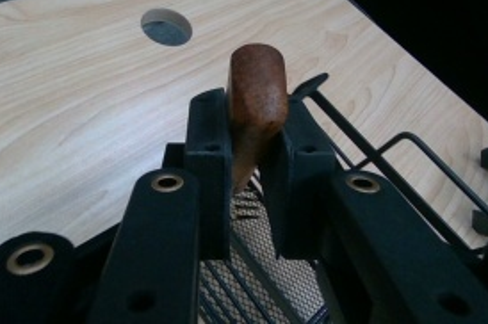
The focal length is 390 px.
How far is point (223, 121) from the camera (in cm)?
9.1
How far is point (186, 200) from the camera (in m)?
0.068
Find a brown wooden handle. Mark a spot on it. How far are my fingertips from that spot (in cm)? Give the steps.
Where the fingertips would meet: pixel (239, 136), depth: about 11.4 cm
Brown wooden handle: pixel (257, 91), depth: about 8.4 cm
Forward = object depth - fingertip depth = 8.4 - 11.4 = -3.0 cm
Right of the fingertips: about 0.1 cm
Down from the fingertips: about -1.2 cm
Distance = sqrt(forward^2 + right^2 + down^2) = sqrt((-3.0)^2 + 0.1^2 + (-1.2)^2) = 3.2 cm
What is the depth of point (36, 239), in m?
0.061
